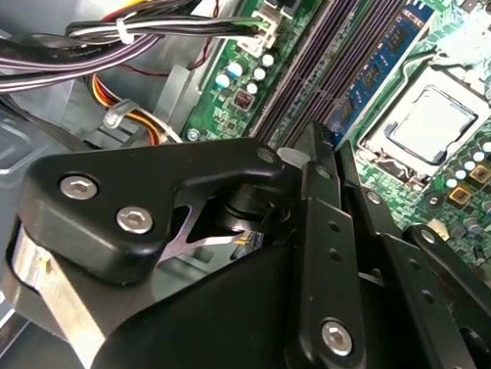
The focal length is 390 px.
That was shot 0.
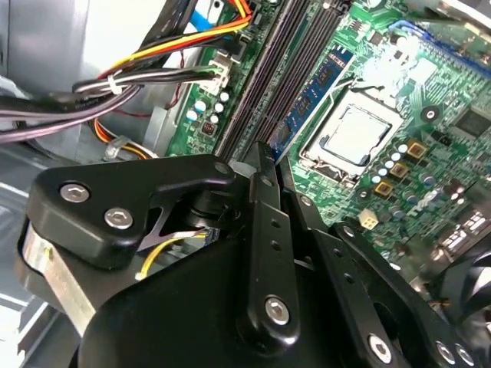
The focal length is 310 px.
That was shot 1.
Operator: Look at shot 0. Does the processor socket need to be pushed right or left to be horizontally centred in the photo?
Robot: Left.
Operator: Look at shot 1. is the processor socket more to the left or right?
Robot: Right.
